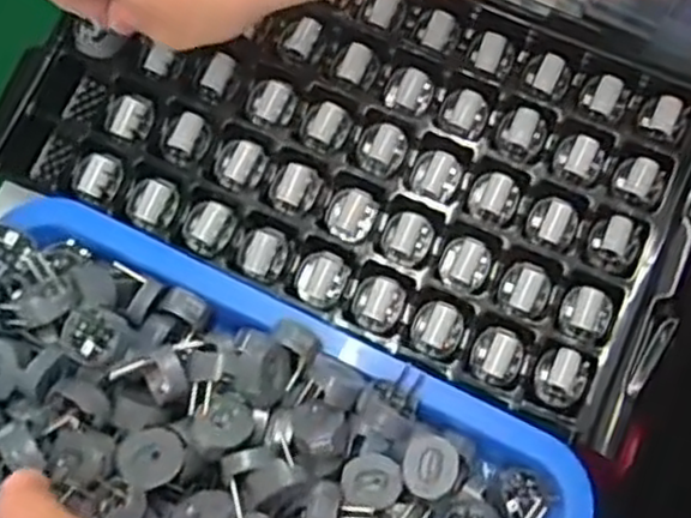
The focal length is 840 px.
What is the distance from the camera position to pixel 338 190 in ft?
1.478

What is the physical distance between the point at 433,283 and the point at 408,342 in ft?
0.106

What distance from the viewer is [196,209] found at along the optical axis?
1.485ft

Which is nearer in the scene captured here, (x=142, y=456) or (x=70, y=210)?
(x=142, y=456)

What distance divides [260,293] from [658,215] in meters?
0.206

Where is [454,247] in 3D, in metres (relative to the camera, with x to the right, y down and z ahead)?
(0.058, -0.006, 0.445)

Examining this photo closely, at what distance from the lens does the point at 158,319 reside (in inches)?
16.97

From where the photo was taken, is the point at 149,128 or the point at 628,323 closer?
the point at 628,323

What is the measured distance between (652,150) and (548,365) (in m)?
0.125

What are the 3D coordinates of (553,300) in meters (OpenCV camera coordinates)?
(0.106, 0.021, 0.423)

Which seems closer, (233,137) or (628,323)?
(628,323)

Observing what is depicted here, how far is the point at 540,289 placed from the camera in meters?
0.426

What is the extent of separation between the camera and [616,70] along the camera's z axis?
1.452ft

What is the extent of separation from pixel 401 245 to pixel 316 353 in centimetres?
7.7

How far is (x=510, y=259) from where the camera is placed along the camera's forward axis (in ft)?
1.412

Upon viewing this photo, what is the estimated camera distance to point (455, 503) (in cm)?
39.7

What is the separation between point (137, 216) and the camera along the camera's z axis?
1.479 ft

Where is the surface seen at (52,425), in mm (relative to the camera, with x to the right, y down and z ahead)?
(-134, 76, 399)

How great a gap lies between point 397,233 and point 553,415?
12.2 cm

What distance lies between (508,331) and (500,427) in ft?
0.165

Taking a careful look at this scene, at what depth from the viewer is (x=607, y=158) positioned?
1.431 ft
